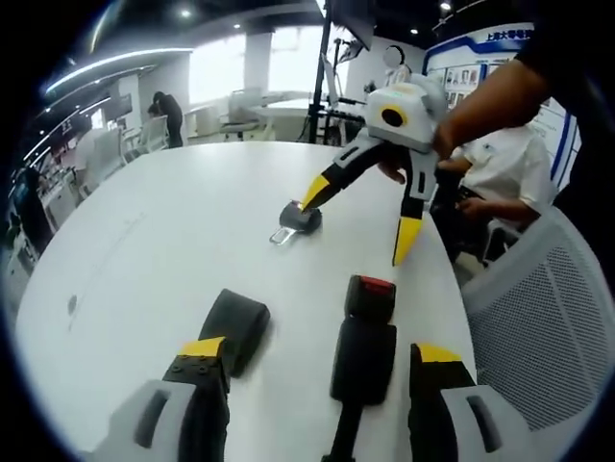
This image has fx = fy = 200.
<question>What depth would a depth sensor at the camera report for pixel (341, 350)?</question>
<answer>about 15 centimetres</answer>
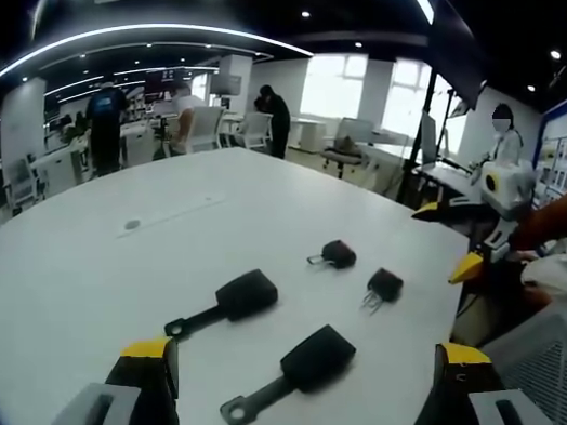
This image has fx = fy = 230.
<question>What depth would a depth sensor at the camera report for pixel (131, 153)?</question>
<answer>about 231 centimetres</answer>
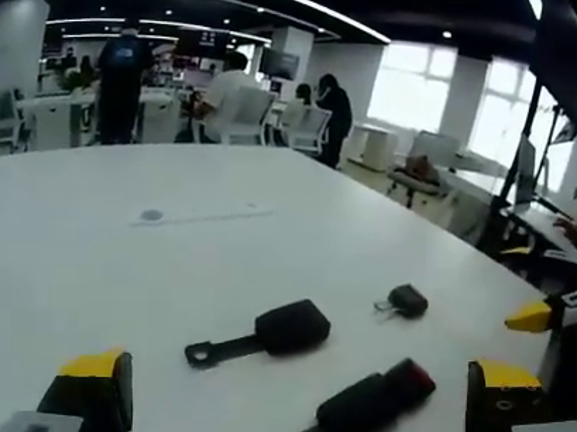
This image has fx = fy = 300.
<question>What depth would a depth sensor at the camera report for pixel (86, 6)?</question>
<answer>about 372 centimetres</answer>
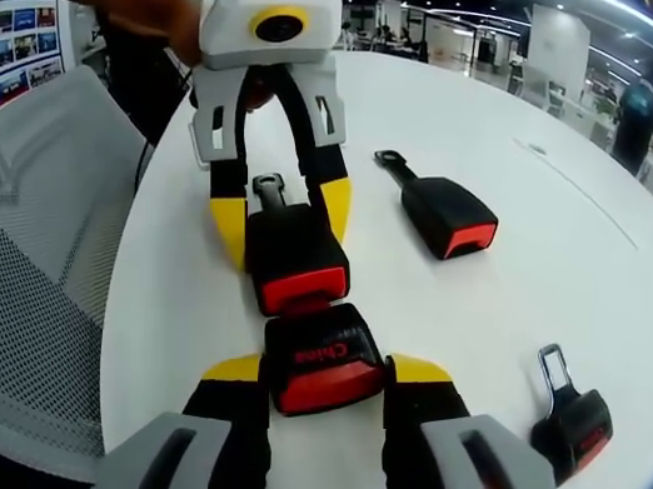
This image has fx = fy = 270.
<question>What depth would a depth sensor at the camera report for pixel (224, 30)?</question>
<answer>about 9 centimetres</answer>
